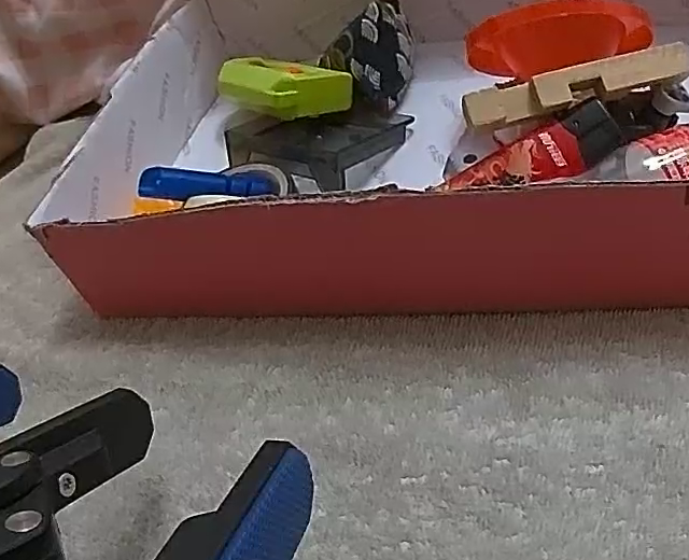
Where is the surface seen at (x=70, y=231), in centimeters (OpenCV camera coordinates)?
(-9.6, -1.6, 21.4)

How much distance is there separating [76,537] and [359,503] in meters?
0.092

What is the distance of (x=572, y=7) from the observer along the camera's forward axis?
191mm

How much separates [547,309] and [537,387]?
0.026 meters

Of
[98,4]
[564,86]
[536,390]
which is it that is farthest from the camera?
[98,4]

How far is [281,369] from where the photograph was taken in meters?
0.203

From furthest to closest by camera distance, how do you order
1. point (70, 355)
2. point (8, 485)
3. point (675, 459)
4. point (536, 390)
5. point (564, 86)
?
1. point (70, 355)
2. point (564, 86)
3. point (536, 390)
4. point (675, 459)
5. point (8, 485)

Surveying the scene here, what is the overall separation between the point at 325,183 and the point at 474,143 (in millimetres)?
56

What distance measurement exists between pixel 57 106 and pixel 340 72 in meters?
0.231

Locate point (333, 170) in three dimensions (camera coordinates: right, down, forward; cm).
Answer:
(-0.5, -3.9, 23.4)

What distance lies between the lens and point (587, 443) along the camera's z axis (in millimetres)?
153

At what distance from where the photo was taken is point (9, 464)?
11.6 centimetres

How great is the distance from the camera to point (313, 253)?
18.9cm

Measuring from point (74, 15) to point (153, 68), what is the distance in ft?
0.403

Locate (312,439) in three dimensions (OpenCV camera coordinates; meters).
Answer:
(-0.010, 0.044, 0.181)

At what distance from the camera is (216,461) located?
0.611 feet

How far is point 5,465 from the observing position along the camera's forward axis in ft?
0.378

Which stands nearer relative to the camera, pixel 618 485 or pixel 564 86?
pixel 618 485

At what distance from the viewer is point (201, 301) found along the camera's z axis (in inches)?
8.81

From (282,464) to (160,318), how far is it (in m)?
0.140

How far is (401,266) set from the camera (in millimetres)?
185

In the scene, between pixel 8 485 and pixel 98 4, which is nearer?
pixel 8 485

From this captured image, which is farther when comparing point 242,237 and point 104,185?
point 104,185
